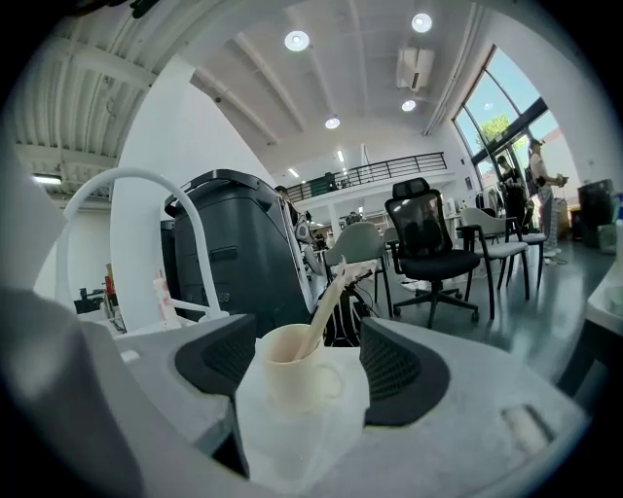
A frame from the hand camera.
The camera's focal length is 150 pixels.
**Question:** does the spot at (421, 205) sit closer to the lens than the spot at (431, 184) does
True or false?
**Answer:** True.

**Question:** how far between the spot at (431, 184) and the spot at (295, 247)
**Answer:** Approx. 6.14 m.

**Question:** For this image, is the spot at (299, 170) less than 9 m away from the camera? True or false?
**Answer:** True.

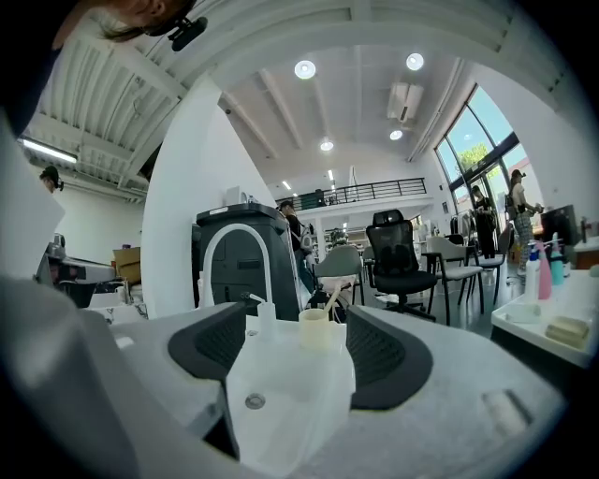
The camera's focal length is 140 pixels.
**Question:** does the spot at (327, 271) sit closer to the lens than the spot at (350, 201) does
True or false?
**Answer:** True.

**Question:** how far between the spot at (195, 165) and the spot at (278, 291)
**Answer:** Approx. 0.96 m.

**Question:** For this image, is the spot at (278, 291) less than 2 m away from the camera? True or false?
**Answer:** True.

